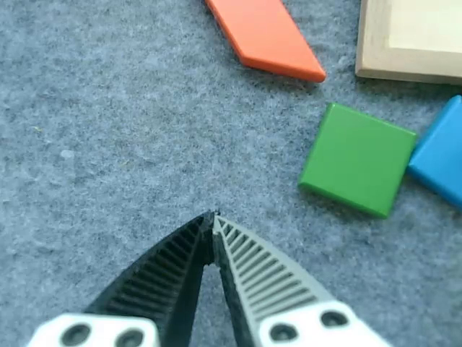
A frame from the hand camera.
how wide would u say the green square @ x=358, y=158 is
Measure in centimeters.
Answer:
3.4 cm
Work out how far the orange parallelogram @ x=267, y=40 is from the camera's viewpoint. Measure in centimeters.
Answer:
13.1 cm
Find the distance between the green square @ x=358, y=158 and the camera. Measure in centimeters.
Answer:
12.4 cm
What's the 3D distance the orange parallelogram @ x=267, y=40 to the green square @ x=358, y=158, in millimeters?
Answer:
59 mm
